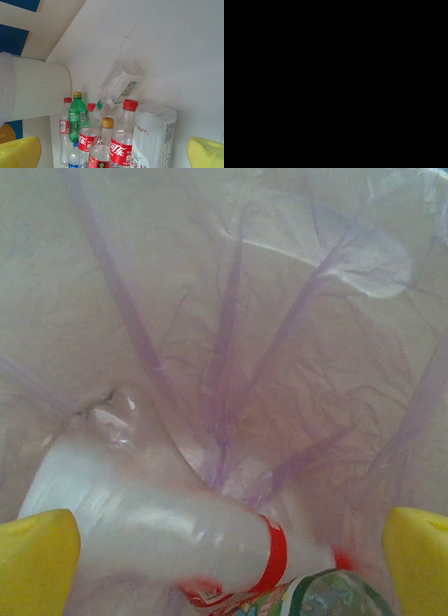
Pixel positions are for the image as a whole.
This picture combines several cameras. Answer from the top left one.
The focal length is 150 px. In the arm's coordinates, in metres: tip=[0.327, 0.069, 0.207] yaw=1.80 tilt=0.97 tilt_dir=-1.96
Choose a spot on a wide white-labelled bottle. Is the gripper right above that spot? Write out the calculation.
Wide white-labelled bottle: at (152, 147)
Spot straight below the gripper: (215, 117)
Offset right in the image ≈ -0.068 m
Offset up in the image ≈ -0.051 m
Image right, in the arm's axes = (cos(yaw), sin(yaw)) = (cos(1.80), sin(1.80)) = (-0.227, 0.974)
Image up, in the arm's axes = (-sin(yaw), cos(yaw)) = (-0.974, -0.227)
Move = offset right × image right + offset up × image up = -0.068 × (-0.227, 0.974) + (-0.051) × (-0.974, -0.227) = (0.065, -0.055) m
New position = tip + move = (0.327, 0.069) + (0.065, -0.055) = (0.392, 0.014) m
Distance to move = √(0.065² + (-0.055)²) = 0.085 m
Lined up (within 0.02 m)? 0.085 ≥ 0.02, so no
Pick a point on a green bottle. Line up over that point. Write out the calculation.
Green bottle: at (77, 114)
Spot straight below the gripper: (215, 117)
Offset right in the image ≈ -0.358 m
Offset up in the image ≈ -0.028 m (as if seen from straight overhead; perspective puts the point's pixel above the landing spot)
Image right, in the arm's axes = (cos(yaw), sin(yaw)) = (cos(1.80), sin(1.80)) = (-0.227, 0.974)
Image up, in the arm's axes = (-sin(yaw), cos(yaw)) = (-0.974, -0.227)
Move = offset right × image right + offset up × image up = -0.358 × (-0.227, 0.974) + (-0.028) × (-0.974, -0.227) = (0.109, -0.342) m
New position = tip + move = (0.327, 0.069) + (0.109, -0.342) = (0.436, -0.273) m
Distance to move = √(0.109² + (-0.342)²) = 0.359 m
Lined up to begin with (within 0.02 m)? 0.359 ≥ 0.02, so no
